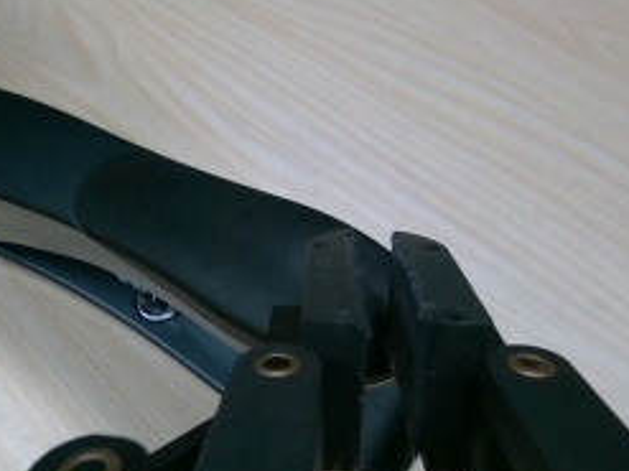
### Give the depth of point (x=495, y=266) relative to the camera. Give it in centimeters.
22.5 cm

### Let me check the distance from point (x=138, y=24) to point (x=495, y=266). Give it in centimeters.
22.9 cm

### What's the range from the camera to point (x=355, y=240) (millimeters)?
107 mm

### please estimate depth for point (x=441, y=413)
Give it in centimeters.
7.9 cm

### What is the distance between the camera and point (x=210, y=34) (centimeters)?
30.0 cm

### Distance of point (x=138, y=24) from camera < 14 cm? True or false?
False

